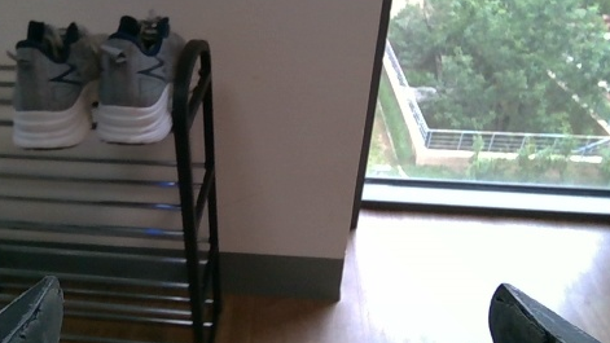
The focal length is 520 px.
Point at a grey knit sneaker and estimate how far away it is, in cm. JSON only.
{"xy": [57, 64], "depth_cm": 57.7}
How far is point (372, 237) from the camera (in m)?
1.248
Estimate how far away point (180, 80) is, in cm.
55.6
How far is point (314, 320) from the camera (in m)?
1.030
